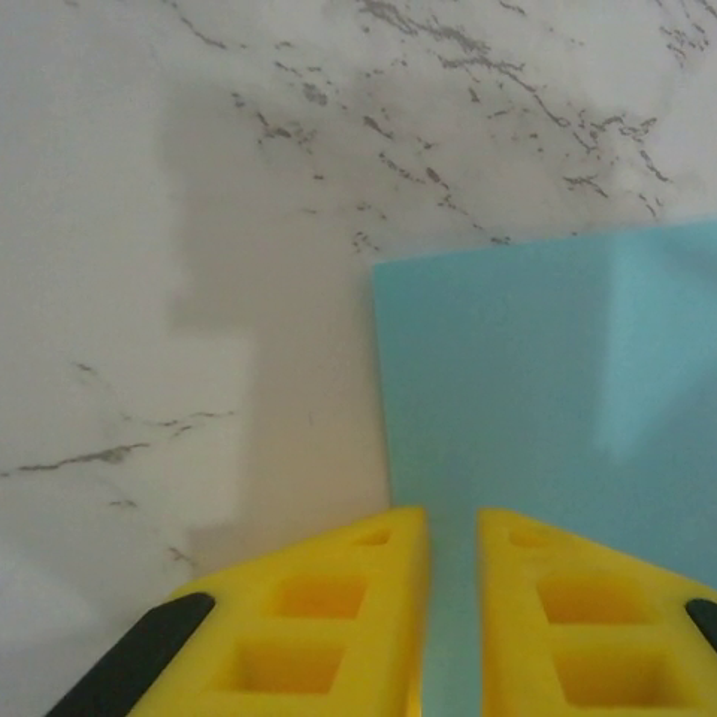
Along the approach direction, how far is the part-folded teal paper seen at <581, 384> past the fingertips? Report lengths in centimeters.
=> The part-folded teal paper seen at <581, 384> is 2.1 centimeters ahead.
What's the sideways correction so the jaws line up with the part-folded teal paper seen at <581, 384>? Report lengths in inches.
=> 0.9 inches right to line up with the part-folded teal paper seen at <581, 384>.
